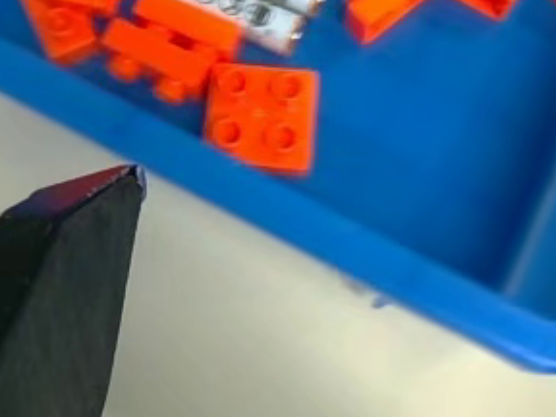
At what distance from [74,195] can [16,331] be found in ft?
0.074

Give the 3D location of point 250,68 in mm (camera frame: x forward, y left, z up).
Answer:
(217, 8, 40)

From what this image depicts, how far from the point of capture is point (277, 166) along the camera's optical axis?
8.33 inches

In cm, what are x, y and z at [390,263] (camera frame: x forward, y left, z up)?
(15.8, -2.3, -1.1)

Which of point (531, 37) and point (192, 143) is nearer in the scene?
point (192, 143)

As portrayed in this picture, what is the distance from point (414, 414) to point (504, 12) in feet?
0.397

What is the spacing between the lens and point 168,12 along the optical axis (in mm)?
217

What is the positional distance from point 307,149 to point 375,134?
2.3cm

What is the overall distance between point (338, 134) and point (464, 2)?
2.34 inches

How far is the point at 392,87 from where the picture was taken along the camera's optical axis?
22.6 cm

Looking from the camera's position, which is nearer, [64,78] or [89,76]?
[64,78]

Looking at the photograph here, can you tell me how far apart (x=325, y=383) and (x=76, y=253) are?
142mm

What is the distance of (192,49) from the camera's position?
21.8 cm

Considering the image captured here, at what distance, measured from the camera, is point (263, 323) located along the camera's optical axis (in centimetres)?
21.5

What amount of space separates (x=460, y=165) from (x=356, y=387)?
70 mm

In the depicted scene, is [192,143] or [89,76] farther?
[89,76]

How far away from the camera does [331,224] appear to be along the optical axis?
160 mm

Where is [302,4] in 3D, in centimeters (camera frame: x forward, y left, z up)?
(22.2, -0.7, 6.0)

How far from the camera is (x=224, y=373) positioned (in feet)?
0.694

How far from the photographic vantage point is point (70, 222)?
7.9 centimetres

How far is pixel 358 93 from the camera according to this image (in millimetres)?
226
